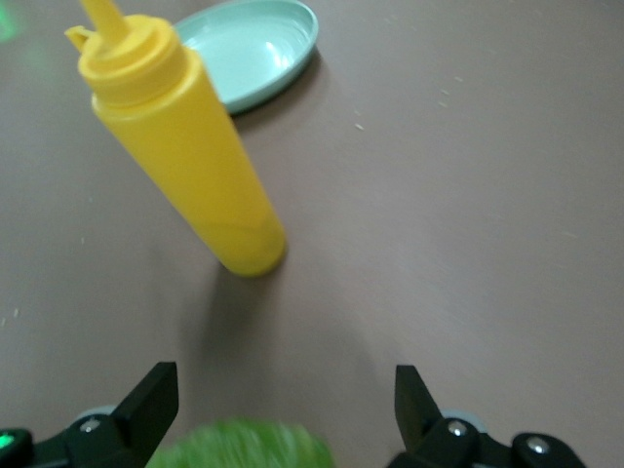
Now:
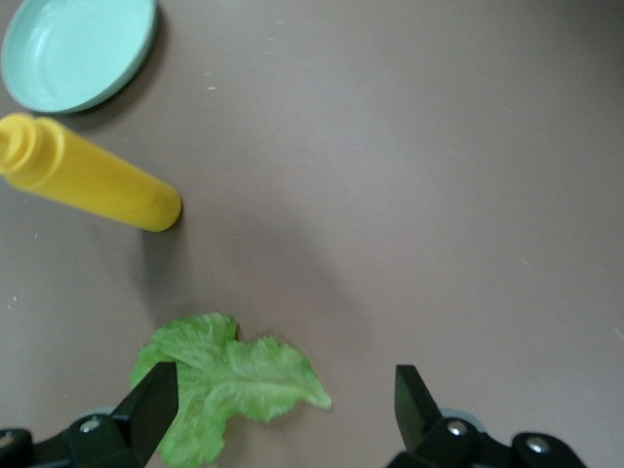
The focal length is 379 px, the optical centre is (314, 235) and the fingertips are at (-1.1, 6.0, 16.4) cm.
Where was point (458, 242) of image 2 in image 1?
out of view
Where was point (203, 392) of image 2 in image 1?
out of view
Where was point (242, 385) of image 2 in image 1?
out of view
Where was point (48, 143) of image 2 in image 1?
[179, 59]
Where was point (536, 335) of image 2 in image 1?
out of view
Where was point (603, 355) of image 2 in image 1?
out of view
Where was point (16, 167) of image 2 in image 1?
[118, 73]
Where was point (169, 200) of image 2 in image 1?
[275, 235]
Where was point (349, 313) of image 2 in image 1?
out of view
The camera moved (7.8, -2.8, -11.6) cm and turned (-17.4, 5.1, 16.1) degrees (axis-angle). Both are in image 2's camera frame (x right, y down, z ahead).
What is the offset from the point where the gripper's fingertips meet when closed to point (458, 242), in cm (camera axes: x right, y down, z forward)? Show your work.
In image 1: out of view, so can't triangulate
Depth ≈ 29.1 cm
Right of the camera = (x − centre x) × depth ÷ focal length = (458 − 314) × 29.1 ÷ 379 = 11.1 cm
Down from the camera = (y − centre y) × depth ÷ focal length = (242 − 235) × 29.1 ÷ 379 = 0.5 cm
From the fingertips = (right, down, depth) − fingertips = (11.1, 0.5, 29.1) − (-1.1, 6.0, 16.4) = (12.2, -5.5, 12.7) cm
Between the fingers? no
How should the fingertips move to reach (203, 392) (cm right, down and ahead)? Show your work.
In image 1: out of view, so can't triangulate
Depth ≈ 30.2 cm
Right of the camera = (x − centre x) × depth ÷ focal length = (203 − 314) × 30.2 ÷ 379 = -8.8 cm
Down from the camera = (y − centre y) × depth ÷ focal length = (392 − 235) × 30.2 ÷ 379 = 12.5 cm
From the fingertips = (right, down, depth) − fingertips = (-8.8, 12.5, 30.2) − (-1.1, 6.0, 16.4) = (-7.7, 6.5, 13.8) cm
Between the fingers? no
